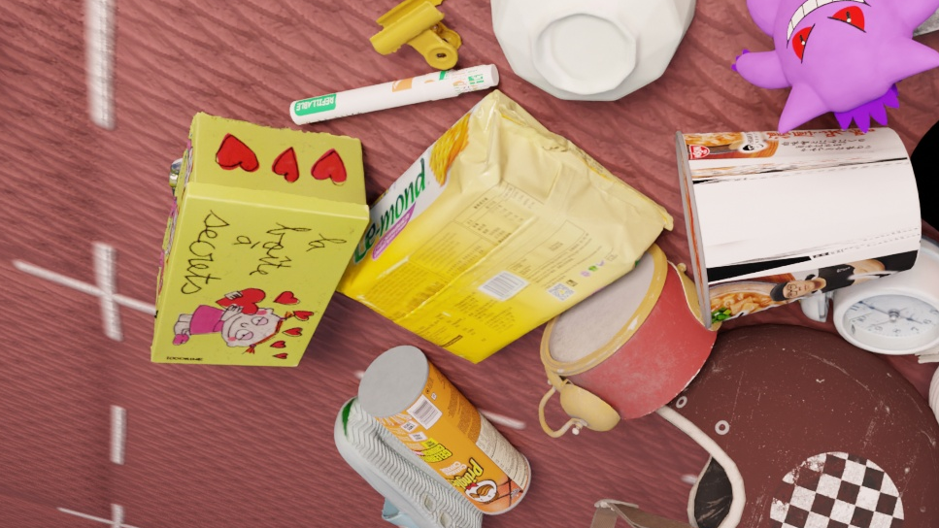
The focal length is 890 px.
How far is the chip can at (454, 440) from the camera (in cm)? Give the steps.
Edge pixels: (372, 361), (516, 505)
Real size across the line of sight ≈ 20.3 cm
Size in the image = √((516 − 372)² + (505 − 361)²) = 204 px
Depth = focal length × real size ÷ size in the image = 890 × 20.3 ÷ 204 = 88.6 cm
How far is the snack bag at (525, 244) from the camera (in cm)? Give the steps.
Edge pixels: (404, 329), (583, 150)
Real size across the line of sight ≈ 18.5 cm
Size in the image = √((583 − 404)² + (329 − 150)²) = 253 px
Depth = focal length × real size ÷ size in the image = 890 × 18.5 ÷ 253 = 65.1 cm
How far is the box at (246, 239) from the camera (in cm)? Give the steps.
Edge pixels: (255, 124), (255, 365)
Real size across the line of sight ≈ 17.9 cm
Size in the image = 365 − 124 = 241 px
Depth = focal length × real size ÷ size in the image = 890 × 17.9 ÷ 241 = 66.1 cm
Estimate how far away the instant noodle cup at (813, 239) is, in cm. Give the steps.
Edge pixels: (685, 227), (920, 227)
Real size across the line of sight ≈ 14.3 cm
Size in the image = 920 − 685 = 235 px
Depth = focal length × real size ÷ size in the image = 890 × 14.3 ÷ 235 = 54.2 cm
